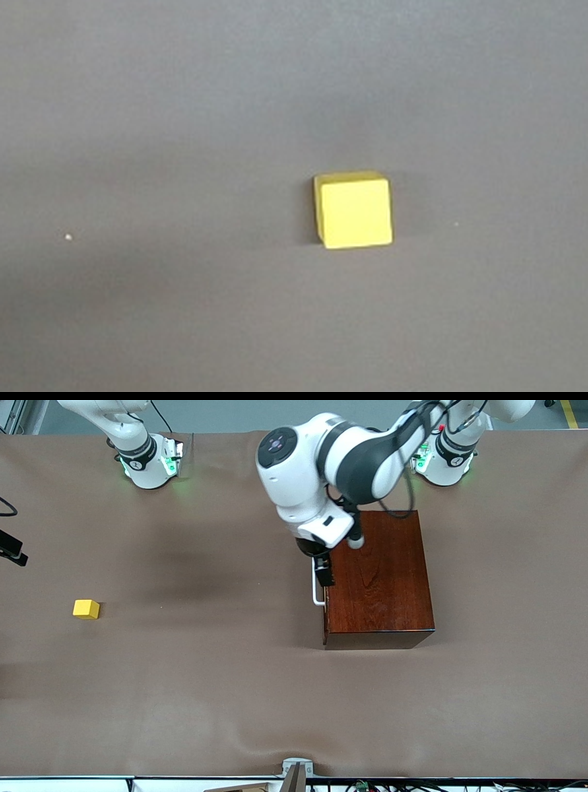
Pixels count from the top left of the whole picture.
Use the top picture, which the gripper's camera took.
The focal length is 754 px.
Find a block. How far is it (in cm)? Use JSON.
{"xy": [352, 212], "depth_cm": 55.1}
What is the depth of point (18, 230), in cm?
60.4
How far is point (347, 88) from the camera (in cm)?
58.6
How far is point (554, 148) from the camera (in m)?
0.59
